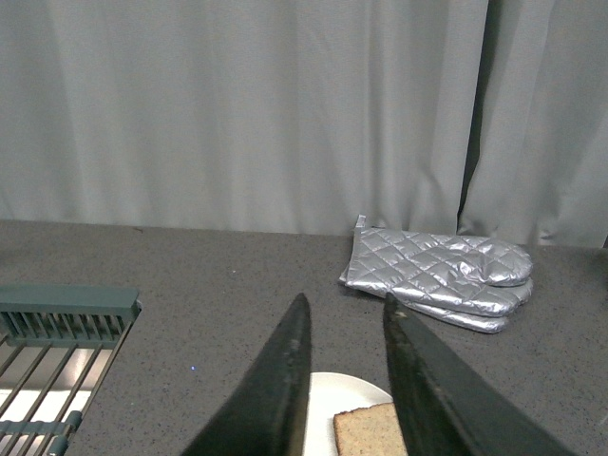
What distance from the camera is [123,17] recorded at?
1.623ft

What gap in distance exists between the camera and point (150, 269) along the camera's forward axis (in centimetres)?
56.0

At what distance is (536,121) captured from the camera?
0.561 meters

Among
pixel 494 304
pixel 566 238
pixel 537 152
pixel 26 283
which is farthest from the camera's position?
pixel 566 238

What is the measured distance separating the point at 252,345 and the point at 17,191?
50.8cm

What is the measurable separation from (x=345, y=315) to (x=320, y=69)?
333 mm

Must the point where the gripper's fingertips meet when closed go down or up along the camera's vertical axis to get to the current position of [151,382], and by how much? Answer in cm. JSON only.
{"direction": "down", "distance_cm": 14.0}

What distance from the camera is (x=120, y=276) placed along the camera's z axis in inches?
21.42

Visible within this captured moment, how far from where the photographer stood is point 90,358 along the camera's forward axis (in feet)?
1.431

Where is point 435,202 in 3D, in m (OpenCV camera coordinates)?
(0.211, -0.049, 0.606)

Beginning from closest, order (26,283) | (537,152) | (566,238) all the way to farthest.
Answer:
(26,283) < (537,152) < (566,238)

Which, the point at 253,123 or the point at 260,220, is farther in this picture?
the point at 260,220

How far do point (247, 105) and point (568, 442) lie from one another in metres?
0.543

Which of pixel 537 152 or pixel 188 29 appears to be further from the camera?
pixel 537 152

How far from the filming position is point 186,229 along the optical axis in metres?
0.652

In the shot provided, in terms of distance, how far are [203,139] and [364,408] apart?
432 mm

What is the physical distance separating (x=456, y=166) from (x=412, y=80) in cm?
14.4

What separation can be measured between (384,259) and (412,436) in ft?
1.556

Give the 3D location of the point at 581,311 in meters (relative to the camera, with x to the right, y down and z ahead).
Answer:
(0.386, 0.108, 0.520)

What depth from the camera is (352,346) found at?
0.454 m

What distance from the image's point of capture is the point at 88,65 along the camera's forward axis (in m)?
0.525

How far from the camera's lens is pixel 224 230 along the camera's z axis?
0.653 m

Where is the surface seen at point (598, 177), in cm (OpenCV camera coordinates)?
(45.5, -8.7, 58.0)

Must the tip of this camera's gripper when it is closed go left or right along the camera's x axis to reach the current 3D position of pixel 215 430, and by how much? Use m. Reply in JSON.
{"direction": "left", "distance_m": 0.024}

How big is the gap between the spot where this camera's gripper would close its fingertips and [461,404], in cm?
4.3

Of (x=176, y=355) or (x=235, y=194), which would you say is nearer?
(x=176, y=355)

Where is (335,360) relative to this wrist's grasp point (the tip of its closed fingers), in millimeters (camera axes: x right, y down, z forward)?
(27, 127, 331)
